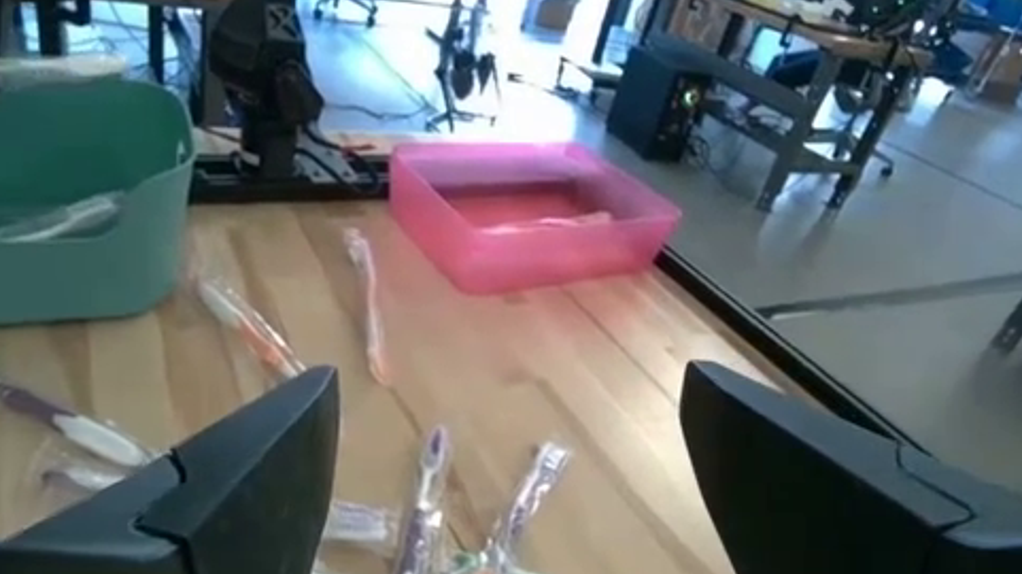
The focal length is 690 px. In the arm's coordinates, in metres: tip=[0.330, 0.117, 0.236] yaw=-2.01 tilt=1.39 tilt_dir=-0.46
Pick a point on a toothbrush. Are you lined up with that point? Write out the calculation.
Toothbrush: pixel (86, 432)
Going straight down, the gripper lands: below the image
Offset right in the image ≈ -0.194 m
Offset up in the image ≈ 0.204 m
Image right, in the arm's axes = (cos(yaw), sin(yaw)) = (cos(-2.01), sin(-2.01)) = (-0.425, -0.905)
Image up, in the arm's axes = (-sin(yaw), cos(yaw)) = (0.905, -0.425)
Move = offset right × image right + offset up × image up = -0.194 × (-0.425, -0.905) + 0.204 × (0.905, -0.425) = (0.267, 0.089) m
New position = tip + move = (0.330, 0.117) + (0.267, 0.089) = (0.597, 0.206) m
Length of the move = √(0.267² + 0.089²) = 0.281 m
Lined up (within 0.02 m)? 0.281 ≥ 0.02, so no
